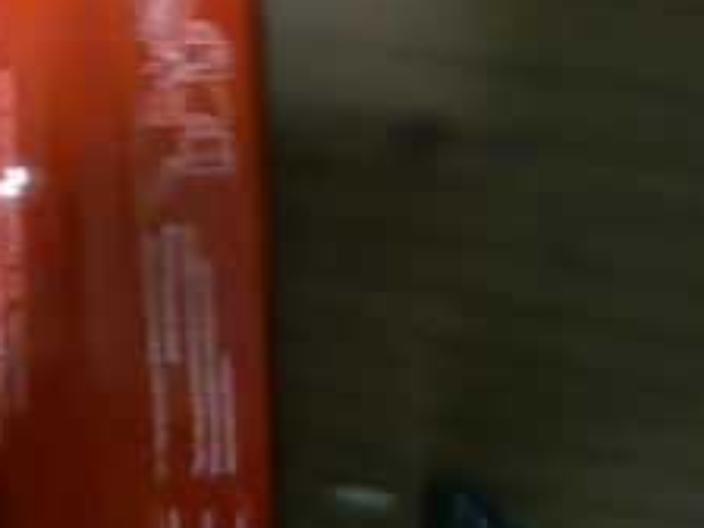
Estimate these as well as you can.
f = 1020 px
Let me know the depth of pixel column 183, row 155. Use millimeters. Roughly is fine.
88 millimetres

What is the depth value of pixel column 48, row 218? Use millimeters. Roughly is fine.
86 millimetres

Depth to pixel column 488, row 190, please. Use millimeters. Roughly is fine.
99 millimetres

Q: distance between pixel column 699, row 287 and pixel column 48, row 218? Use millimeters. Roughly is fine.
60 millimetres

